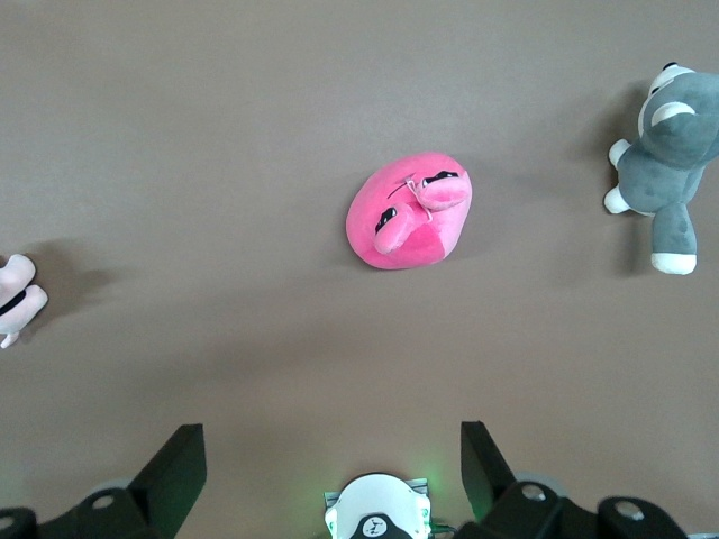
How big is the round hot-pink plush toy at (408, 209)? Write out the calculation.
Real span ≈ 14.8 cm
Opposite edges: (408, 156), (408, 267)
Apparent span = 267 - 156 = 111 px
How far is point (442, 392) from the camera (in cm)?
74.2
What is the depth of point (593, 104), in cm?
65.5
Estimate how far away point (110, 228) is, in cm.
68.5
